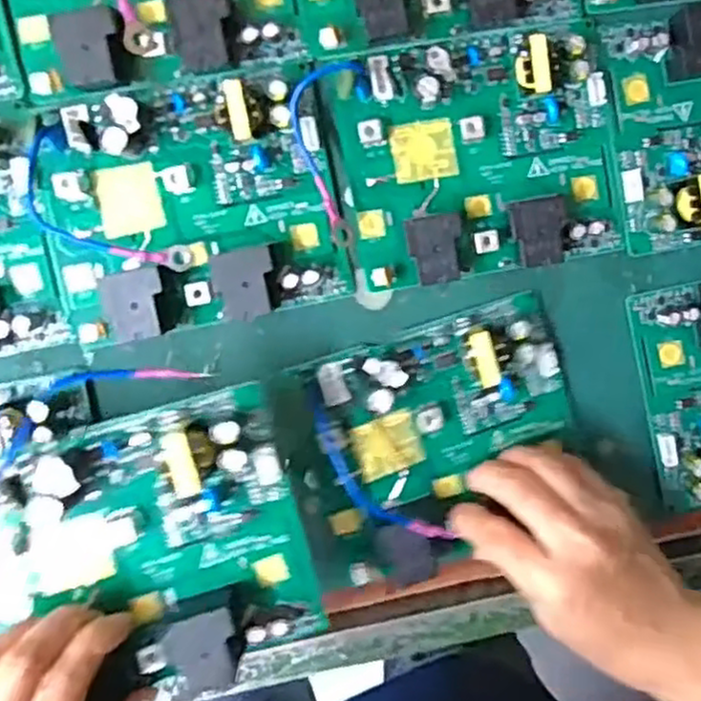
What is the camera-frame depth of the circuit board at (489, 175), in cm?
34.2
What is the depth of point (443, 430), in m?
0.34
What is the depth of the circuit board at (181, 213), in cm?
33.1
